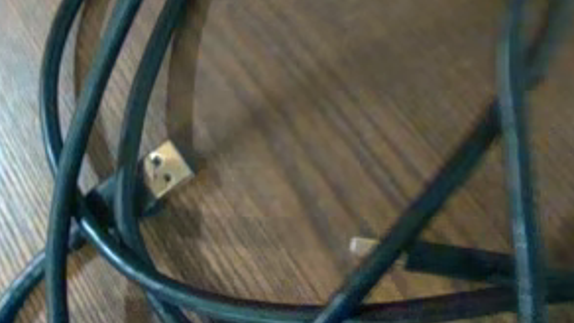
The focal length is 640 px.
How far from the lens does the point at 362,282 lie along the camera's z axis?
0.137m

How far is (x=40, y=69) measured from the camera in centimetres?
19.6

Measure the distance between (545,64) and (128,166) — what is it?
0.113m

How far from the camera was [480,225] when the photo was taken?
0.544ft

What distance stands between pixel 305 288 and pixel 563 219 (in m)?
0.066

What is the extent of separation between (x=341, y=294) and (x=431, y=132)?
0.190 feet

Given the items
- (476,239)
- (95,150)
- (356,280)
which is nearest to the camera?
(356,280)

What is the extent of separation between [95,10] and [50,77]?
27mm

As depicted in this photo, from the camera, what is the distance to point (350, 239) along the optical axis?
170 millimetres

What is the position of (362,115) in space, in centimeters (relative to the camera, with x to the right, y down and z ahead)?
(2.0, -1.2, 17.7)

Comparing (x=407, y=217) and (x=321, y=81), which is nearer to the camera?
(x=407, y=217)

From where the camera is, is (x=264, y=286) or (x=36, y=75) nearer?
(x=264, y=286)

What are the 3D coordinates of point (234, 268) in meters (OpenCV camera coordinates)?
(-0.014, 0.029, 0.172)

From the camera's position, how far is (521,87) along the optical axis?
0.533 feet

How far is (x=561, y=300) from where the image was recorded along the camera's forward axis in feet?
0.474

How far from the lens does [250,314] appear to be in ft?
0.483

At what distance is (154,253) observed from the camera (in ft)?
0.579

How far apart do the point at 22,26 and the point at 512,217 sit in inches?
6.18

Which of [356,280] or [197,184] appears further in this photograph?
[197,184]

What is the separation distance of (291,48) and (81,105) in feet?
0.201

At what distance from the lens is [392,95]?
6.99 inches

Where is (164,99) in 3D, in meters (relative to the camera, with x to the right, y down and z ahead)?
(-0.037, -0.018, 0.187)

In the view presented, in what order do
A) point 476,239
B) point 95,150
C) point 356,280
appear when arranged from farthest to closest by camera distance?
point 95,150
point 476,239
point 356,280
